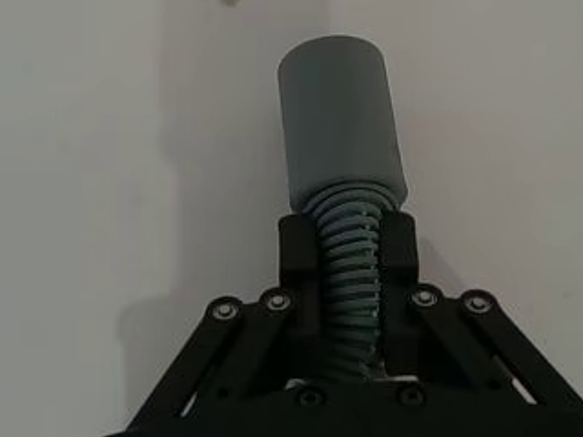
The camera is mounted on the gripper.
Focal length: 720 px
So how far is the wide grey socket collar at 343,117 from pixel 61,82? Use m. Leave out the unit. 0.073
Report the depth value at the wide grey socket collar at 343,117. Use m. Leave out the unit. 0.165
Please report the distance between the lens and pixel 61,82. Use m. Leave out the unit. 0.180
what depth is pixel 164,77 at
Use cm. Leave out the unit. 18.0
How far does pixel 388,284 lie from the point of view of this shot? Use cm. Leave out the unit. 15.5
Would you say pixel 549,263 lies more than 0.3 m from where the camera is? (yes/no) No.
